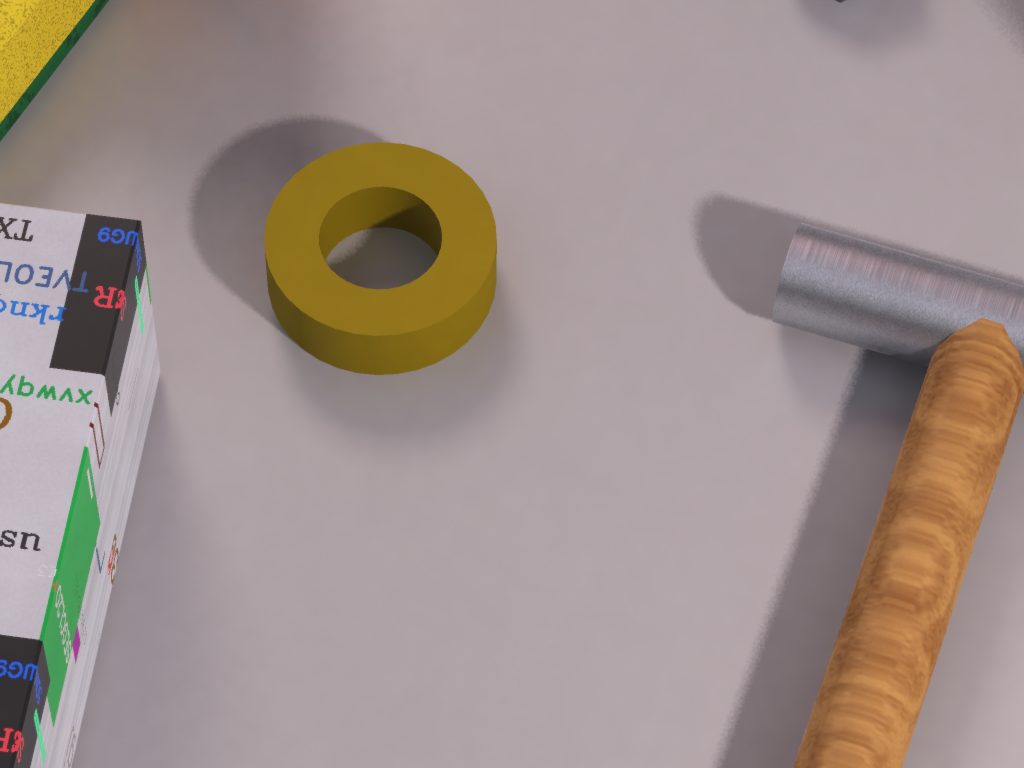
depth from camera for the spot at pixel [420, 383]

105.1 centimeters

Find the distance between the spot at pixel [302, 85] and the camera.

110.1 centimeters

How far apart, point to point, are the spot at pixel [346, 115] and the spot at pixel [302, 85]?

1.6 centimeters

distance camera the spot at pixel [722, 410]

104.7 centimeters

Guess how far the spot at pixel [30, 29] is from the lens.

107.5 centimeters

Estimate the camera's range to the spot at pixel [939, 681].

100.6 centimeters

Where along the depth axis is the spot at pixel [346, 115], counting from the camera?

109.5 centimeters

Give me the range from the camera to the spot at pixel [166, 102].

109.7 centimeters

